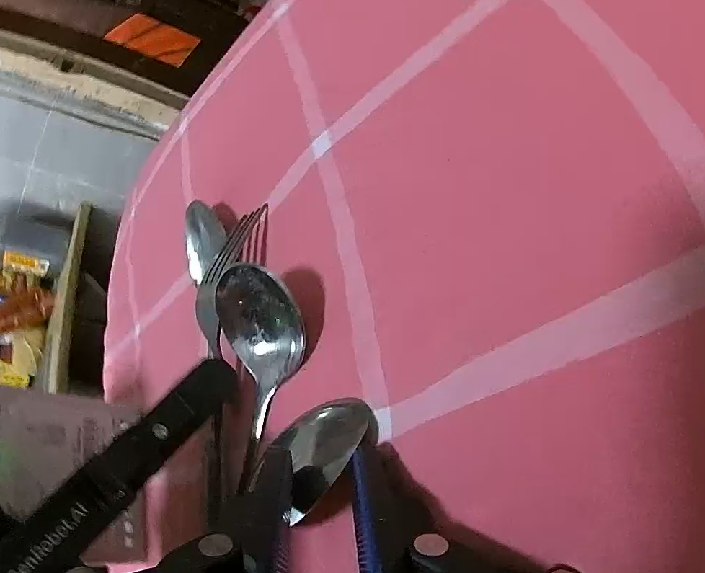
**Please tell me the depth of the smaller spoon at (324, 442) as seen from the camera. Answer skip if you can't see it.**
113 millimetres

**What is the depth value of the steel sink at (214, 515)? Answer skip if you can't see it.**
skip

